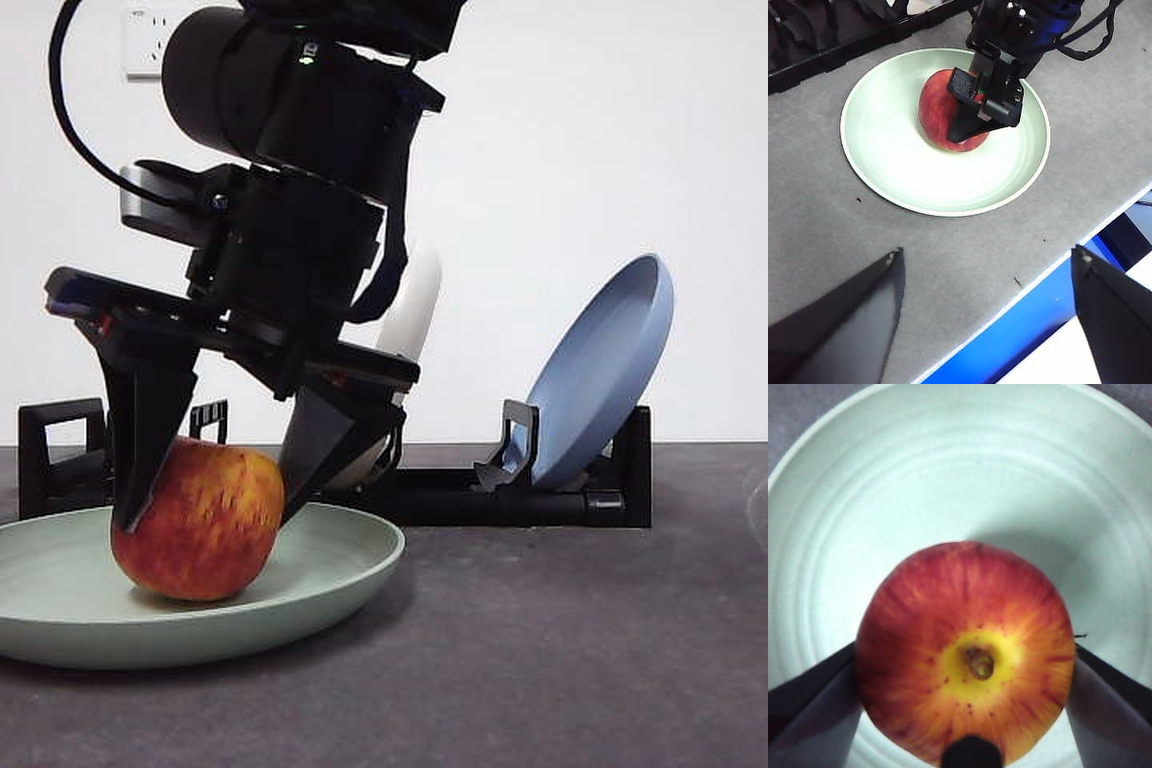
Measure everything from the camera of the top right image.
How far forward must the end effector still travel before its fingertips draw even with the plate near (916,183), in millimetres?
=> That'd be 257 millimetres.
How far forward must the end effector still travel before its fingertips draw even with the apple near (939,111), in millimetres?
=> That'd be 256 millimetres.
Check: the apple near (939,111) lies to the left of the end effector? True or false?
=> true
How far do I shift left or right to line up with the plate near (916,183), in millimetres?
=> Around 68 millimetres left.
